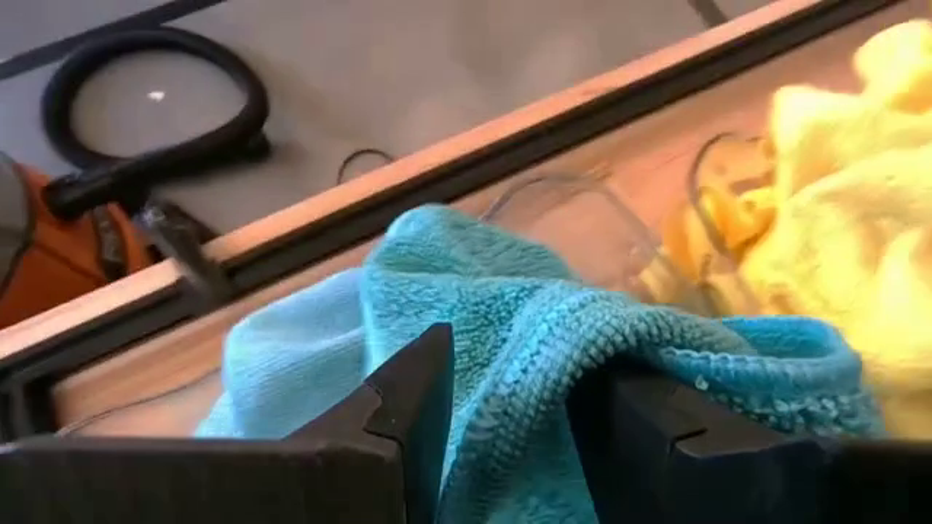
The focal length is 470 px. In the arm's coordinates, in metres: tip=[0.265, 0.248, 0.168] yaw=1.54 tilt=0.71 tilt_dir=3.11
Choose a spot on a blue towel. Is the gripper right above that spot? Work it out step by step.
Blue towel: at (513, 472)
Where the gripper would land: (513, 348)
Error right in the image ≈ -0.001 m
Error up in the image ≈ -0.026 m
Image right, in the arm's axes = (cos(yaw), sin(yaw)) = (cos(1.54), sin(1.54)) = (0.031, 1.000)
Image up, in the arm's axes = (-sin(yaw), cos(yaw)) = (-1.000, 0.031)
Move = error right × image right + error up × image up = -0.001 × (0.031, 1.000) + (-0.026) × (-1.000, 0.031) = (0.026, -0.002) m
Goal = tip + move = (0.265, 0.248) + (0.026, -0.002) = (0.291, 0.246) m
Length of the move = √(0.026² + (-0.002)²) = 0.026 m
Lined up (within 0.02 m)? 0.026 ≥ 0.02, so no
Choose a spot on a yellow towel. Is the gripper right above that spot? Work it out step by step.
Yellow towel: at (823, 233)
Where the gripper would land: (513, 348)
Error right in the image ≈ 0.143 m
Error up in the image ≈ 0.063 m
Image right, in the arm's axes = (cos(yaw), sin(yaw)) = (cos(1.54), sin(1.54)) = (0.031, 1.000)
Image up, in the arm's axes = (-sin(yaw), cos(yaw)) = (-1.000, 0.031)
Move = error right × image right + error up × image up = 0.143 × (0.031, 1.000) + 0.063 × (-1.000, 0.031) = (-0.059, 0.145) m
Goal = tip + move = (0.265, 0.248) + (-0.059, 0.145) = (0.206, 0.393) m
Length of the move = √((-0.059)² + 0.145²) = 0.157 m
Lined up (within 0.02 m)? 0.157 ≥ 0.02, so no
